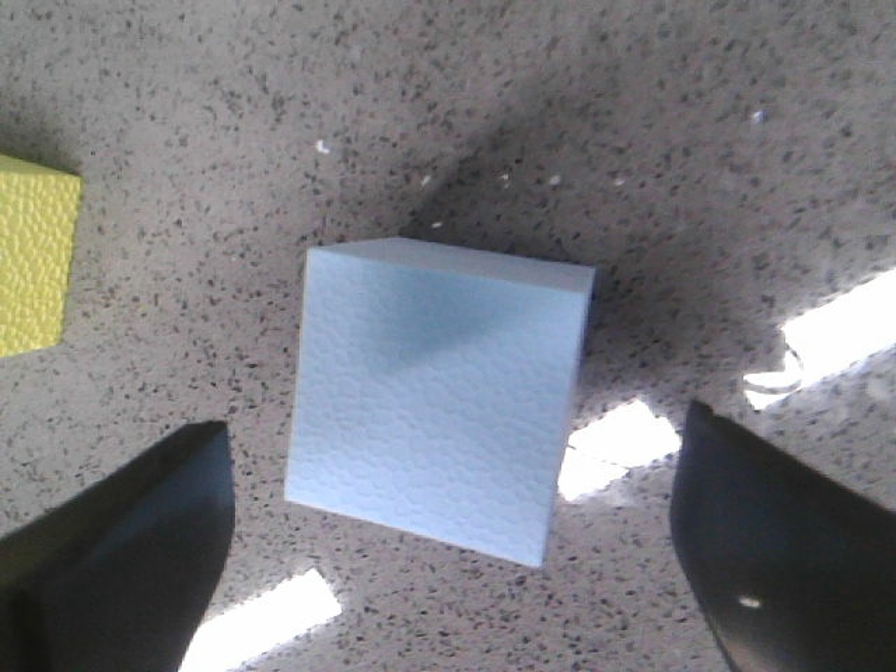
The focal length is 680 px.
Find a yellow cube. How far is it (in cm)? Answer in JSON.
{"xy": [31, 252], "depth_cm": 21.9}
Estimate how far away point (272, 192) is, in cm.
21.5
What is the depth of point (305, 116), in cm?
20.9
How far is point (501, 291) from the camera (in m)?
0.14
